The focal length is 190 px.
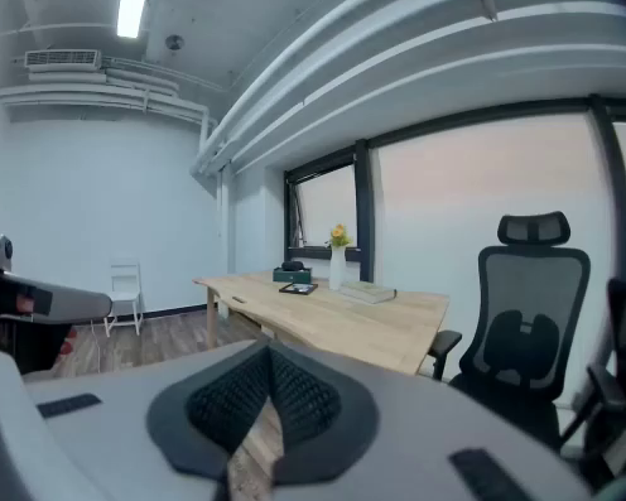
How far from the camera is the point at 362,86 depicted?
1011 mm

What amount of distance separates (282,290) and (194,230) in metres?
1.94

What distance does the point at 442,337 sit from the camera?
581mm

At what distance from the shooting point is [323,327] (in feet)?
1.83

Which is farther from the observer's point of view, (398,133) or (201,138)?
(201,138)

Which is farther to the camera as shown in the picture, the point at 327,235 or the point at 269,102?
the point at 327,235

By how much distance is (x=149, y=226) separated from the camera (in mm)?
1775

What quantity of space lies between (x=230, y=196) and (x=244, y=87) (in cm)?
138.1

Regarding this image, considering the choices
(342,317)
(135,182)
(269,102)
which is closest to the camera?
(342,317)

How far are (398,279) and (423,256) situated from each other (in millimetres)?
238

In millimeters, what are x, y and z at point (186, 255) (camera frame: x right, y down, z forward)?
(-1638, 66, 2129)

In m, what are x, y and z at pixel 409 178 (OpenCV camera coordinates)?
(0.685, -0.494, 1.260)

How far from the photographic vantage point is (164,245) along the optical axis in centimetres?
192.5

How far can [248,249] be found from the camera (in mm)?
2087

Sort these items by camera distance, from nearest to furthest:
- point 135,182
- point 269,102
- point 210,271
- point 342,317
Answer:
1. point 342,317
2. point 269,102
3. point 135,182
4. point 210,271

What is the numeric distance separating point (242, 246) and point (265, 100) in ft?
5.26

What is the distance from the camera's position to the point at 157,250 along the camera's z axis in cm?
185.9

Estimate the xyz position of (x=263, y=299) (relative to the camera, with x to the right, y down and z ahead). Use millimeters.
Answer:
(-218, 222, 812)

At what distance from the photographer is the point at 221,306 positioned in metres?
2.23

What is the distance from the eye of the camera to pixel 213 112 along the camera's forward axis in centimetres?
204.9

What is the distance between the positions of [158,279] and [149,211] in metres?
0.87

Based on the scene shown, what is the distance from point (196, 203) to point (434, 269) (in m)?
2.66

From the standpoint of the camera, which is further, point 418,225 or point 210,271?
point 210,271
